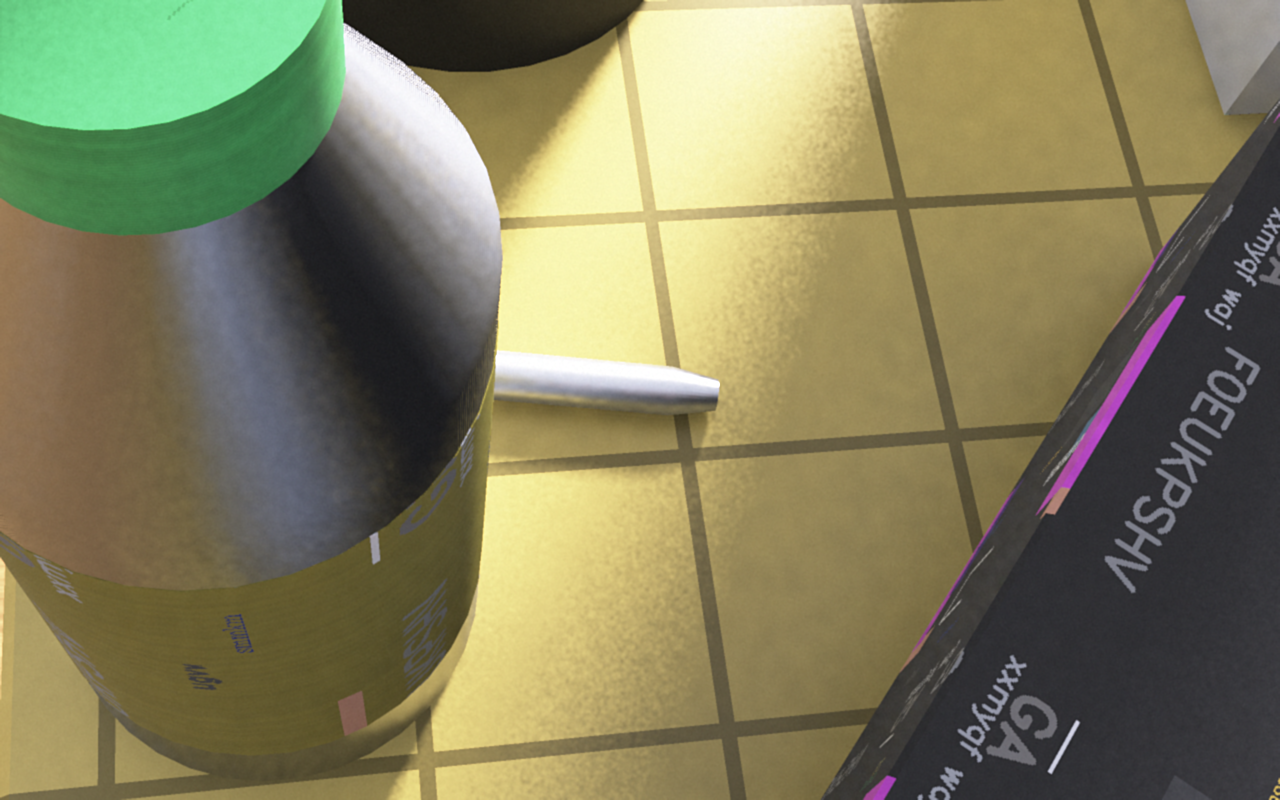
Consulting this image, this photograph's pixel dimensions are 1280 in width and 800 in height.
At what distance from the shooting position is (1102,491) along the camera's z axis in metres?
0.177

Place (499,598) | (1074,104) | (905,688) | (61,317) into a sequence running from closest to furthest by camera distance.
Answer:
(61,317), (905,688), (499,598), (1074,104)

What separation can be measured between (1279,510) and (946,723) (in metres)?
0.046

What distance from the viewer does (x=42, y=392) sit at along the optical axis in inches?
5.02

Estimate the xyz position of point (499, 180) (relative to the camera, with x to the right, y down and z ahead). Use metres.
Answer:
(-0.022, -0.035, 0.260)

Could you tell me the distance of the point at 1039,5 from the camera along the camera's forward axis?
28.8 cm

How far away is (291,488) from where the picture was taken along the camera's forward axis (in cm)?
13.5

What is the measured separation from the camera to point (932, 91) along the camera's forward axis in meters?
0.278

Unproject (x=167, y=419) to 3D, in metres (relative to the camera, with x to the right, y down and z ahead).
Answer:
(-0.037, 0.002, 0.128)

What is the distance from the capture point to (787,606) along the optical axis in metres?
0.235

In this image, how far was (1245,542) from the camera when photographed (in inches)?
6.94

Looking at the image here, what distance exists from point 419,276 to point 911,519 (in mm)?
125

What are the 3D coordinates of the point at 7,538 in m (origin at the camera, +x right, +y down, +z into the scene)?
(-0.057, 0.012, 0.147)

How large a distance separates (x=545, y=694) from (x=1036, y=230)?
0.366 ft

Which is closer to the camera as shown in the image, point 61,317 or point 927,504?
point 61,317

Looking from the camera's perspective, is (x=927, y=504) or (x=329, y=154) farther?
(x=927, y=504)

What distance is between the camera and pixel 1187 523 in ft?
0.579

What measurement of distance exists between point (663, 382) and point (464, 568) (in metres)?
0.058

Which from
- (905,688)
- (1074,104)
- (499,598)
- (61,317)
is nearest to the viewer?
(61,317)

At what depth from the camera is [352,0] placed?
0.257m

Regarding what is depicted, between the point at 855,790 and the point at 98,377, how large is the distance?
9.8 centimetres

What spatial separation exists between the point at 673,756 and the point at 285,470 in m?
0.105
